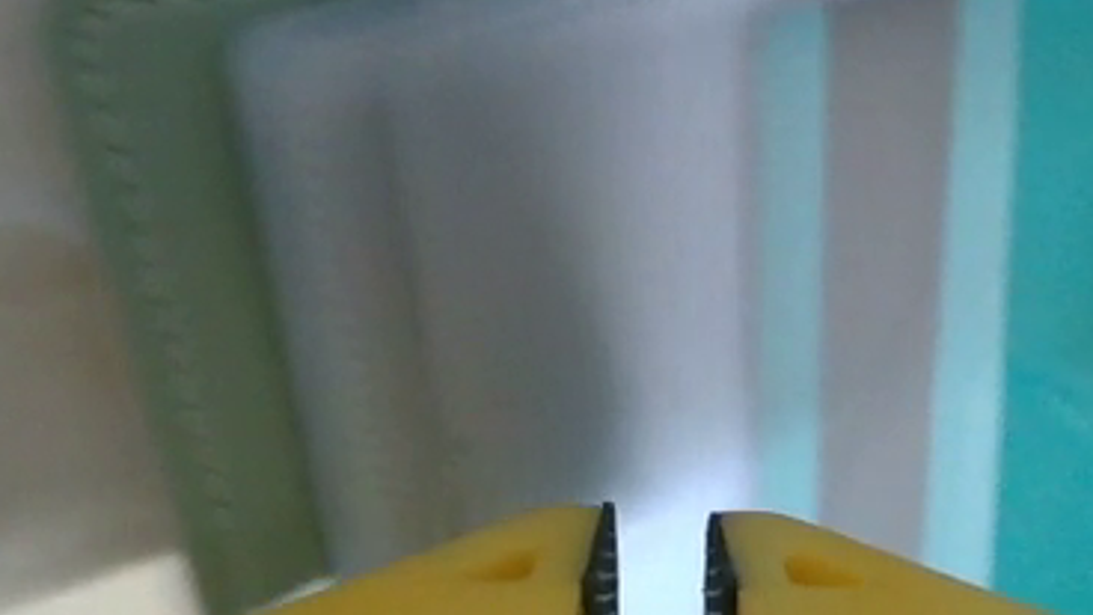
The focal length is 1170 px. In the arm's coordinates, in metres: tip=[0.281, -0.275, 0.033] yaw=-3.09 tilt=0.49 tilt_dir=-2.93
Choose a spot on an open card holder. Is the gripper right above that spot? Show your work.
Open card holder: at (138, 248)
Spot straight below the gripper: (601, 479)
Error right in the image ≈ -0.033 m
Error up in the image ≈ 0.028 m
Image right, in the arm's axes = (cos(yaw), sin(yaw)) = (cos(-3.09), sin(-3.09)) = (-0.999, -0.052)
Image up, in the arm's axes = (-sin(yaw), cos(yaw)) = (0.052, -0.999)
Move = error right × image right + error up × image up = -0.033 × (-0.999, -0.052) + 0.028 × (0.052, -0.999) = (0.034, -0.026) m
New position = tip + move = (0.281, -0.275) + (0.034, -0.026) = (0.315, -0.301) m
Distance to move = √(0.034² + (-0.026)²) = 0.043 m
Lined up (within 0.02 m)? 0.043 ≥ 0.02, so no
